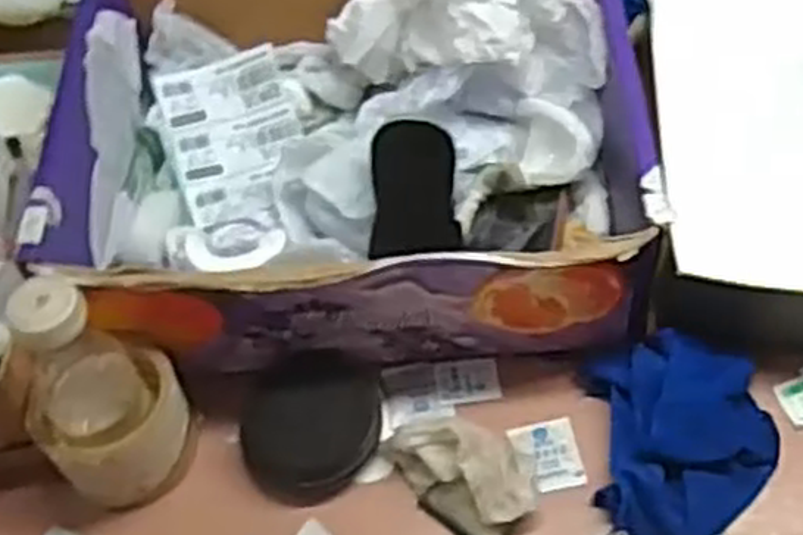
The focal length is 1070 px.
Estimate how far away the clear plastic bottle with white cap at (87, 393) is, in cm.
66.3
